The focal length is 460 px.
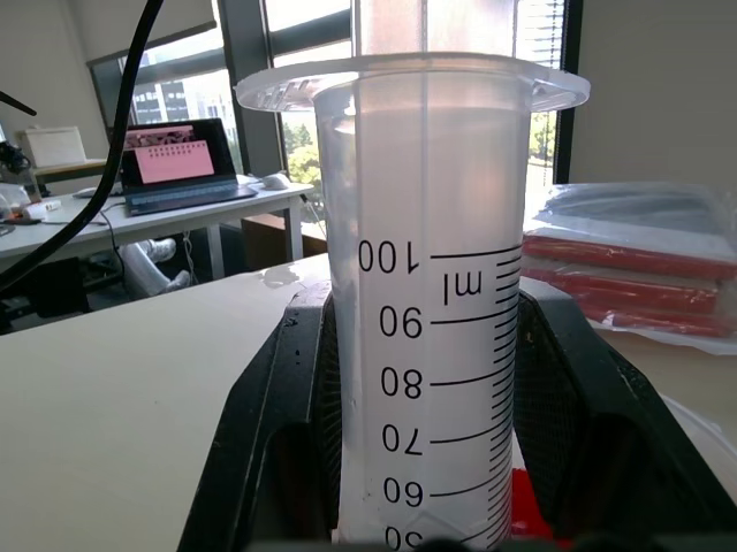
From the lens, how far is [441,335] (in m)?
0.07

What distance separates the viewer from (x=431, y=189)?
6.6 centimetres

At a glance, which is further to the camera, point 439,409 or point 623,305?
point 623,305

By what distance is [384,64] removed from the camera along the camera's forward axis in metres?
0.06

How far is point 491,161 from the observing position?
0.221ft

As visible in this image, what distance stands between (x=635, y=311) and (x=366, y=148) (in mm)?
344

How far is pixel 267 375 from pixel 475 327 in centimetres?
3.2

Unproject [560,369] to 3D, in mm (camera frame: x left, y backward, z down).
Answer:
(-28, -64, 13)

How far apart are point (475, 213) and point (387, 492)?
5.0cm

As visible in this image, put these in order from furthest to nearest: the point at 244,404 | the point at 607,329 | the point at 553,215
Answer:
the point at 553,215, the point at 607,329, the point at 244,404

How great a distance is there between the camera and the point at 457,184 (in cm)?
6.6

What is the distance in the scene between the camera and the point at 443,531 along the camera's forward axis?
0.08 meters

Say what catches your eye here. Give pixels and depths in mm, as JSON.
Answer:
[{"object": "syringe", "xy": [427, 334], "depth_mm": 70}]

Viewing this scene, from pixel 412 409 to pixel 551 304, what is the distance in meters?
0.03

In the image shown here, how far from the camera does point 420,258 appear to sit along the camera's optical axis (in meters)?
0.07

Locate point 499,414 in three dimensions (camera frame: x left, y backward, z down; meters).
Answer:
(-0.023, -0.077, 0.024)

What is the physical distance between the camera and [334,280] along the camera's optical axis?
0.08m

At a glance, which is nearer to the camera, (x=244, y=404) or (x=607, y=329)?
(x=244, y=404)
